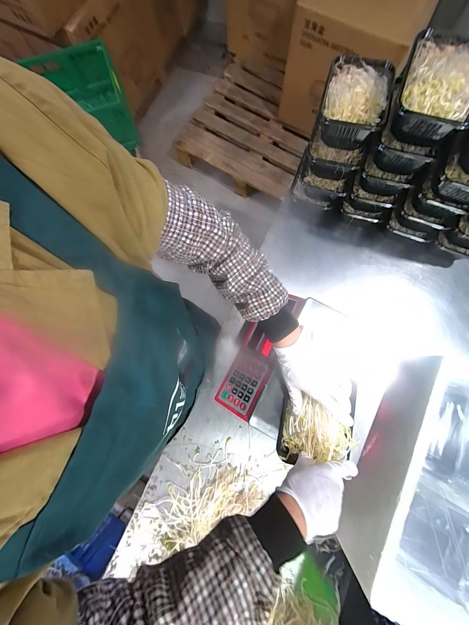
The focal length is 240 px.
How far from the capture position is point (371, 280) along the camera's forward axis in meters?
0.637

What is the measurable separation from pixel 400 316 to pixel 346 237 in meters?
0.255

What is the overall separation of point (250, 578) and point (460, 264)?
0.820 m

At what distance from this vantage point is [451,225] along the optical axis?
531 mm

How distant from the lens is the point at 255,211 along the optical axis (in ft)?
5.300

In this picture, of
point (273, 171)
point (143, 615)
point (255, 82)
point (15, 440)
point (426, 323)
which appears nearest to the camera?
point (15, 440)

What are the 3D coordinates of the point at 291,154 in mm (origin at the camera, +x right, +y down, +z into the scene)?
(364, -1008, 1489)

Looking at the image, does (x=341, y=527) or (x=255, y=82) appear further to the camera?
(x=255, y=82)

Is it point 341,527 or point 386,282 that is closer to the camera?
point 341,527

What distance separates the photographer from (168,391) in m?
0.263

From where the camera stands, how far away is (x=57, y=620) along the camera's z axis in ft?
0.602

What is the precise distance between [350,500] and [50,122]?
26.73 inches

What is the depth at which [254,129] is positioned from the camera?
152.9 cm

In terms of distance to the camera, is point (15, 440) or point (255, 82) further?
point (255, 82)

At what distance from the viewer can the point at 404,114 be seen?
36.9 centimetres

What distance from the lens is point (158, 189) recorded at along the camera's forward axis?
0.249m

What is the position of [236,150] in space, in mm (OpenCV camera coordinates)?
(21, -1051, 1518)

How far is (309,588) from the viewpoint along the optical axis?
515 mm

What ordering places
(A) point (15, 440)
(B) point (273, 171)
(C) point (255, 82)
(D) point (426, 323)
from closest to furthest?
(A) point (15, 440), (D) point (426, 323), (B) point (273, 171), (C) point (255, 82)

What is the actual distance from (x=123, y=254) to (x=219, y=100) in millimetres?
1943

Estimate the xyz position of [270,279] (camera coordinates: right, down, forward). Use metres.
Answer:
(0.055, -0.051, 0.357)

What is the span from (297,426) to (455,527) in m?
0.375

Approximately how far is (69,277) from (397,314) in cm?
70.9
